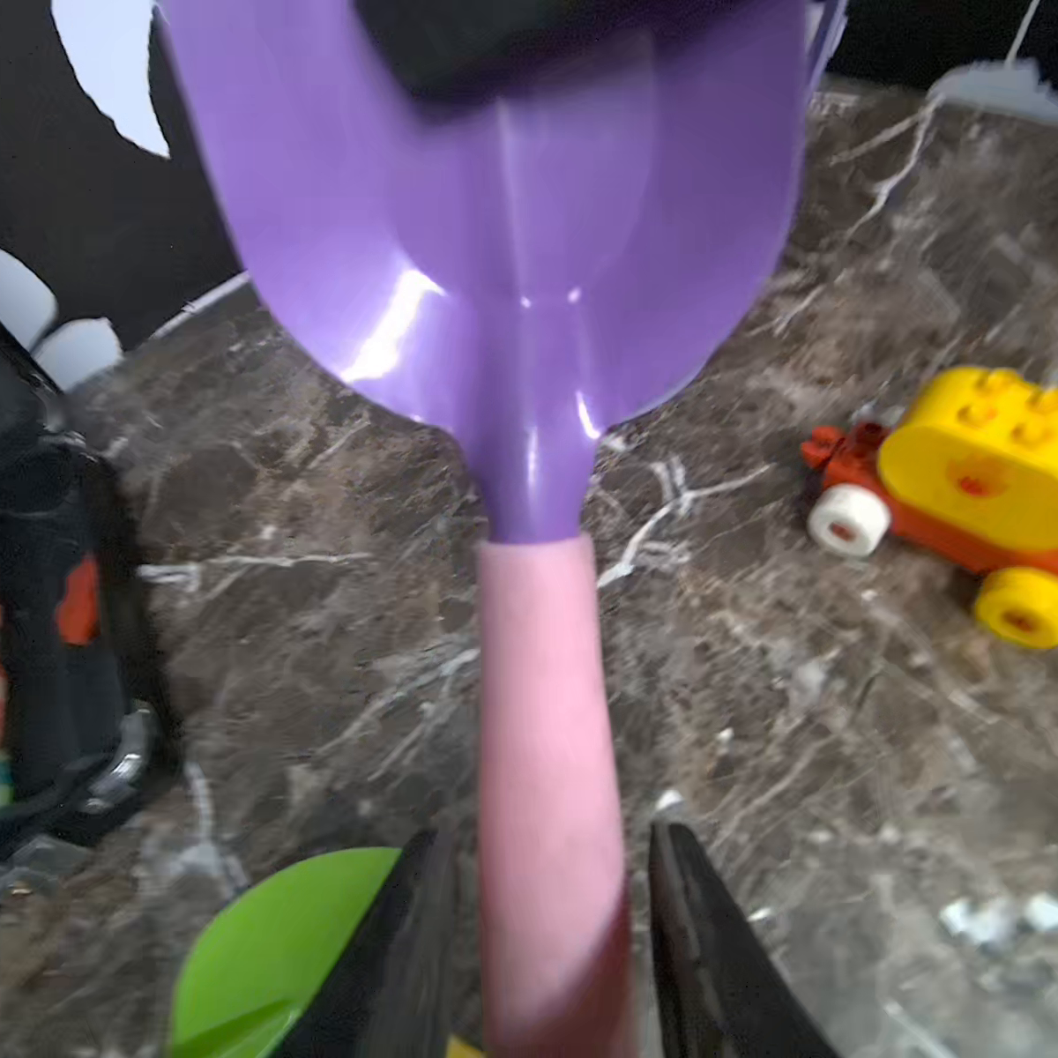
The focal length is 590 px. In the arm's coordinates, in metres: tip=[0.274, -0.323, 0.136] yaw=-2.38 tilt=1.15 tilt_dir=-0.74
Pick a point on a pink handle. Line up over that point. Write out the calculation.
Pink handle: at (547, 733)
Going straight down, the gripper lands at: (551, 848)
Offset right in the image ≈ 0.004 m
Offset up in the image ≈ 0.007 m
Image right, in the arm's axes = (cos(yaw), sin(yaw)) = (cos(-2.38), sin(-2.38)) = (-0.724, -0.690)
Image up, in the arm's axes = (-sin(yaw), cos(yaw)) = (0.690, -0.724)
Move = offset right * image right + offset up * image up = 0.004 * (-0.724, -0.690) + 0.007 * (0.690, -0.724) = (0.002, -0.008) m
Target = tip + move = (0.274, -0.323) + (0.002, -0.008) = (0.276, -0.331) m
Distance to move = sqrt(0.002^2 + (-0.008)^2) = 0.008 m
Lined up before the move (within 0.02 m)? 0.008 < 0.02, so yes
